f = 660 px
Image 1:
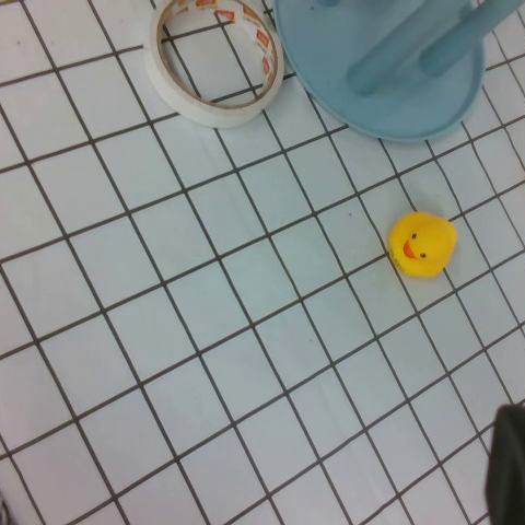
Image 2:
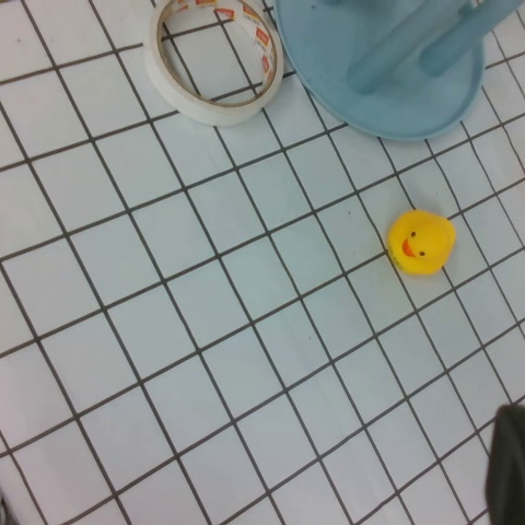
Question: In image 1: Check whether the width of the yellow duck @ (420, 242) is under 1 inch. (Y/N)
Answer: N

